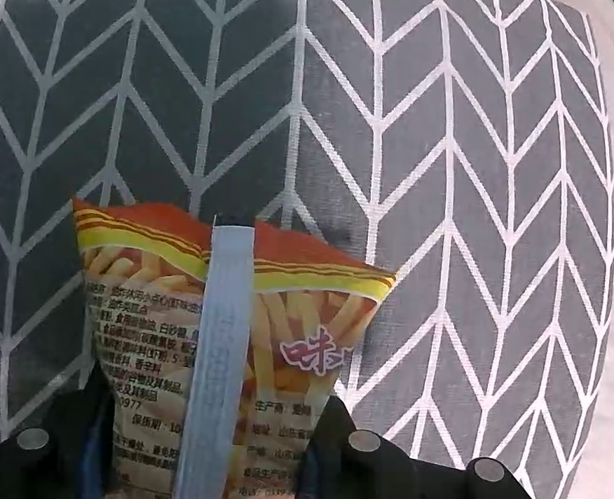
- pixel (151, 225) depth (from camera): 8.9 centimeters.
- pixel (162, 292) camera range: 8.3 centimeters.
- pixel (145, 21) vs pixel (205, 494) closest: Pixel (205, 494).
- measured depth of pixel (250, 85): 12.6 centimeters.
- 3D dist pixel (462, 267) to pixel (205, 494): 10.4 centimeters.
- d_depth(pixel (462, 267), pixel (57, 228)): 2.8 centimeters.
